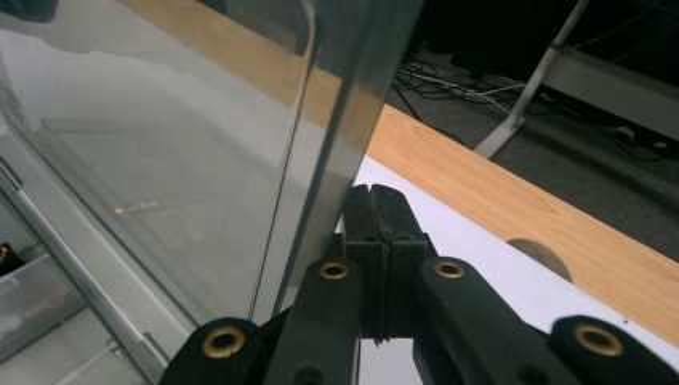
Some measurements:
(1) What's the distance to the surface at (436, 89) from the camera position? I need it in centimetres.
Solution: 169.7 centimetres
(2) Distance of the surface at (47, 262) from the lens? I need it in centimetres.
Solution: 13.2 centimetres
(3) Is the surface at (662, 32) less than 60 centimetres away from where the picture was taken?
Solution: No
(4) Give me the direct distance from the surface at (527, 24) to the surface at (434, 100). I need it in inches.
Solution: 21.4 inches
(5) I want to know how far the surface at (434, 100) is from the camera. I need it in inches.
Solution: 64.1 inches
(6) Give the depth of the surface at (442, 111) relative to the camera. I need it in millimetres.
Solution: 1576 millimetres
